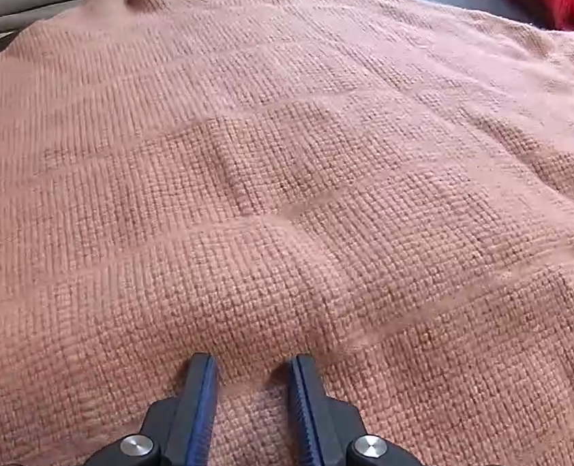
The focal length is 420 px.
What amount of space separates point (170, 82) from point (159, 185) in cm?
7.7

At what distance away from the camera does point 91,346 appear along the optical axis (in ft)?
0.37

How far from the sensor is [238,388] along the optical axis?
0.12 metres

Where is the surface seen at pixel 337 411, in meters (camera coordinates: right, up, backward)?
(0.013, -0.043, -0.095)

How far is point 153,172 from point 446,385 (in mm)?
137

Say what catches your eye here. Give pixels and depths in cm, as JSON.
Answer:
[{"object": "pink sweater", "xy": [261, 200], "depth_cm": 15.8}]

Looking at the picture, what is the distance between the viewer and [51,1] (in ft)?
1.69

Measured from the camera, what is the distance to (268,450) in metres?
0.10

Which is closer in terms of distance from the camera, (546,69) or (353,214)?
(353,214)

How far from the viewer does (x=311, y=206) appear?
15.5cm

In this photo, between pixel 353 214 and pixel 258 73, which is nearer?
pixel 353 214

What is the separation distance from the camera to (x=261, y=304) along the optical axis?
12.4cm

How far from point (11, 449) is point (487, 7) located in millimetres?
498

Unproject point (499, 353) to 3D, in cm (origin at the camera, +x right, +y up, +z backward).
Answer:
(6.9, -3.8, -11.9)

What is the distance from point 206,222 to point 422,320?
8.2 centimetres

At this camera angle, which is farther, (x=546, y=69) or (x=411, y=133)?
(x=546, y=69)

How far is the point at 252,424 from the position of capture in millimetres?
110

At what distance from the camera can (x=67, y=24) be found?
0.26 metres
